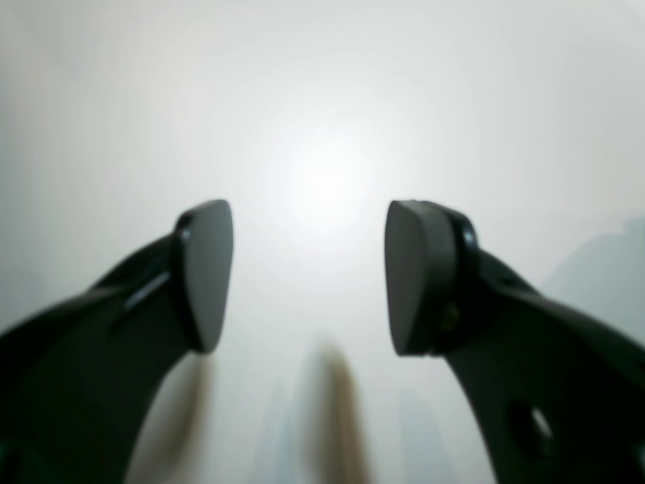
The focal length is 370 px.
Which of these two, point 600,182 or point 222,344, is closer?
point 222,344

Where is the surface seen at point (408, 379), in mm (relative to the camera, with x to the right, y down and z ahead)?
(38, 60, 160)

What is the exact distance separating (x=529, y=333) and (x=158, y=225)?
6.35 inches

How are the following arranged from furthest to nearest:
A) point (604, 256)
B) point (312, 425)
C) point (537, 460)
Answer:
1. point (604, 256)
2. point (312, 425)
3. point (537, 460)

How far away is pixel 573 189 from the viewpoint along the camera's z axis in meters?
0.21

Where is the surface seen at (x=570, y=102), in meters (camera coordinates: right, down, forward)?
(0.158, -0.089, 0.237)

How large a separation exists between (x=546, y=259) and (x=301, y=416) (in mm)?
145

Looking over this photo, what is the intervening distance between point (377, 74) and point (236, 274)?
0.15 metres

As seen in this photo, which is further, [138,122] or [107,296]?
[138,122]

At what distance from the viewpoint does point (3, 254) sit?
161mm

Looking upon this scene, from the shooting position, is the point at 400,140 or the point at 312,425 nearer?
the point at 312,425

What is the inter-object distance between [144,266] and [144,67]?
0.18m

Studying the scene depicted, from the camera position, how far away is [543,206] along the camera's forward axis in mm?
203

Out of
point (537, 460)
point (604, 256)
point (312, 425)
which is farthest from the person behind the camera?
point (604, 256)

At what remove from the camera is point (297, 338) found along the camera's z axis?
162 mm

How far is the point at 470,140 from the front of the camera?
0.707ft

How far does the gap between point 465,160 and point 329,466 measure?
0.556ft

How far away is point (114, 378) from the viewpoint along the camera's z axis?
64 mm

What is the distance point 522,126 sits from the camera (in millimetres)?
224

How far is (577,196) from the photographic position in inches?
8.20

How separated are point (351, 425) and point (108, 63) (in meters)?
0.23

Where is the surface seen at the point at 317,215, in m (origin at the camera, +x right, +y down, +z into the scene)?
(-0.003, -0.013, 0.186)

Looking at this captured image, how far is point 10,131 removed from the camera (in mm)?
185
